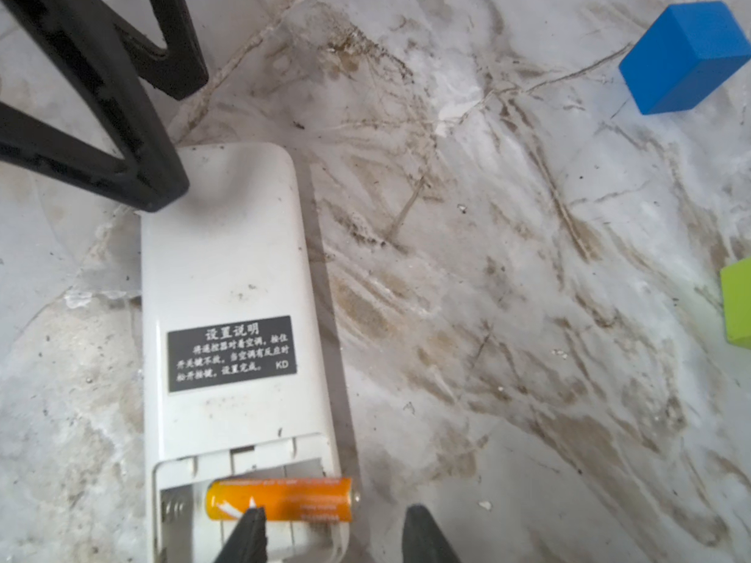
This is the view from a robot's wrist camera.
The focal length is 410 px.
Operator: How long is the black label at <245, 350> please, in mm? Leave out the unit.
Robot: 36
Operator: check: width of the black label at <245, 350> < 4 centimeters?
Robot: yes
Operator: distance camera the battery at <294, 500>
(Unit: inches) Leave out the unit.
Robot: 4.2
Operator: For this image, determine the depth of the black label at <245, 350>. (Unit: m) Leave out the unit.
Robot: 0.124
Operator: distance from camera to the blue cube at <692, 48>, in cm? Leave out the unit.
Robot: 17.0
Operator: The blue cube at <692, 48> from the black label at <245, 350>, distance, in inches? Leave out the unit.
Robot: 8.4
